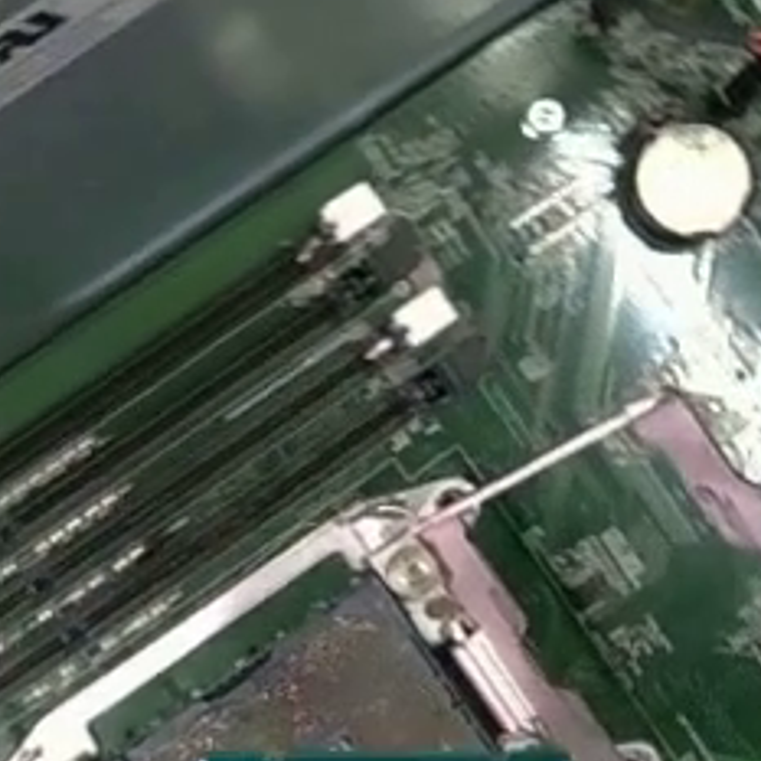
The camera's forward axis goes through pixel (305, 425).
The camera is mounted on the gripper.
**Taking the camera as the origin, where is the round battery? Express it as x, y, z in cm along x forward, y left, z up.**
(22.4, -6.6, 4.3)

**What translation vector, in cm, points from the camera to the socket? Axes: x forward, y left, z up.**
(22.0, -0.3, -5.0)

